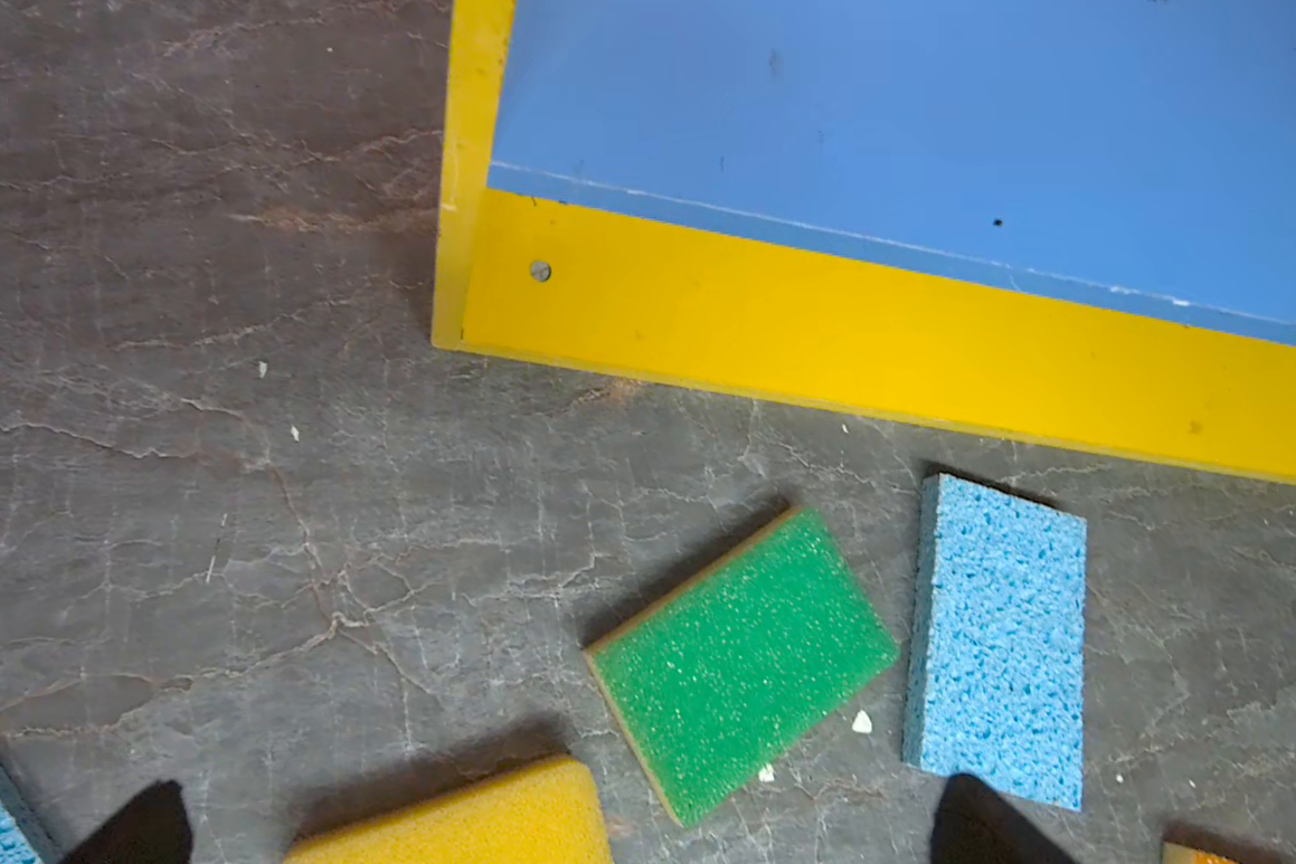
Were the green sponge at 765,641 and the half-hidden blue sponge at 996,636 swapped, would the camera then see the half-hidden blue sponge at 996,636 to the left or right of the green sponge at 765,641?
Left.
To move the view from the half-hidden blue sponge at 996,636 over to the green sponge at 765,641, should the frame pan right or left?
Left.
